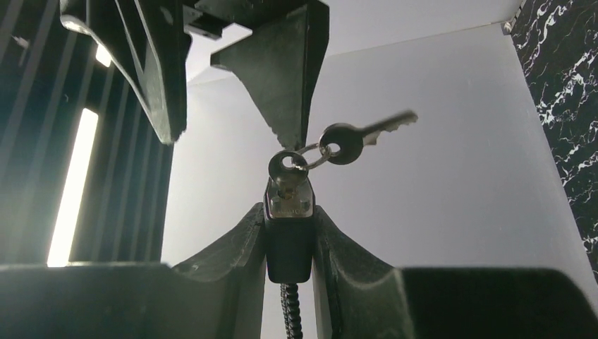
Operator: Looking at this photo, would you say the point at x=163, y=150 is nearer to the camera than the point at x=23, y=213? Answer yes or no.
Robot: No.
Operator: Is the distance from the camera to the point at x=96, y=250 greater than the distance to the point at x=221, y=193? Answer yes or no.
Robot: Yes.
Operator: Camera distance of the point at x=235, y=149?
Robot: Around 0.9 m.
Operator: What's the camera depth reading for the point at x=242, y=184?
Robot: Around 0.8 m.
